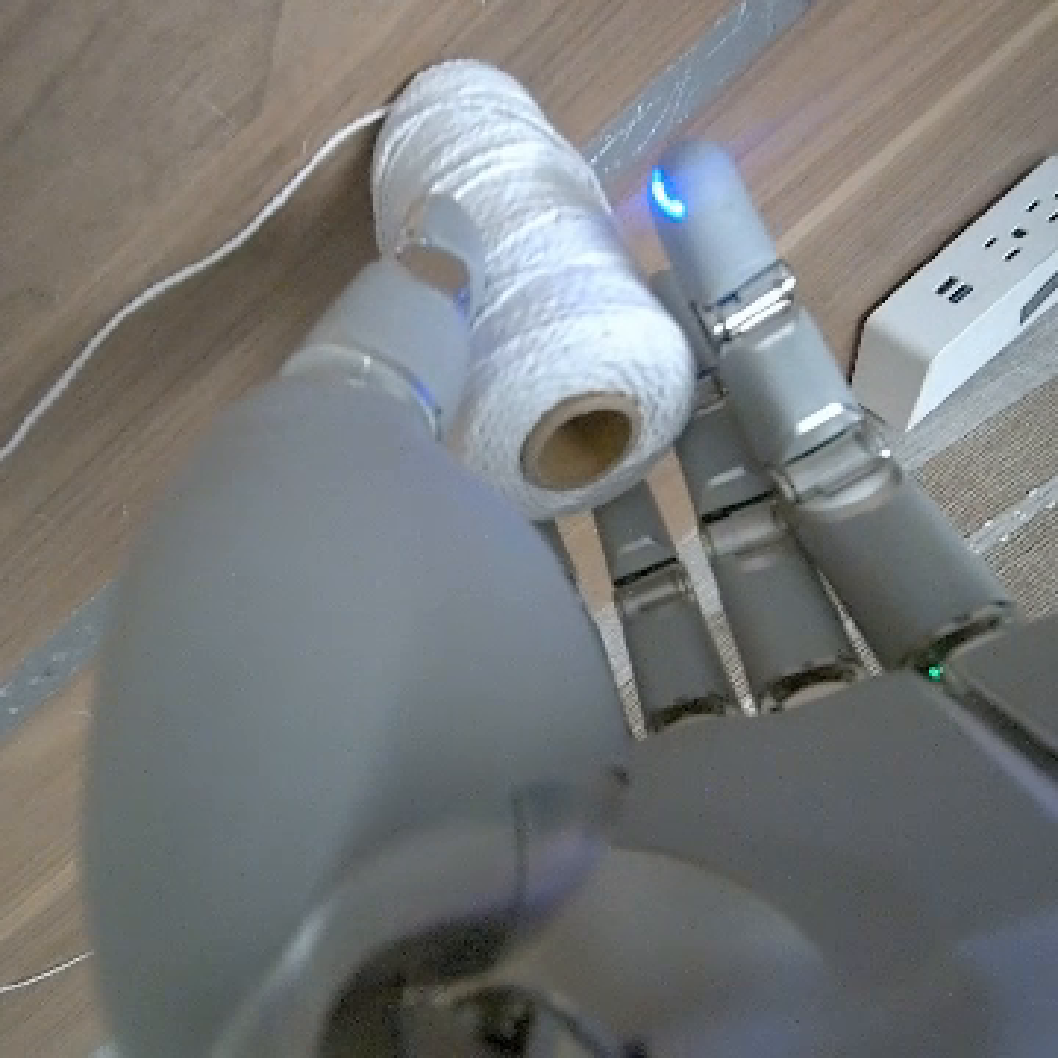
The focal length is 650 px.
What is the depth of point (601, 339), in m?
0.112
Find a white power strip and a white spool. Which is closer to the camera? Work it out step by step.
White power strip: pixel (1006, 268), depth ≈ 34.4 cm
White spool: pixel (601, 365), depth ≈ 11.5 cm
Depths: 11.5 < 34.4
Closer: white spool
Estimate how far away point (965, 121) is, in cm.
31.1
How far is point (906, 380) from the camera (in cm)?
36.1
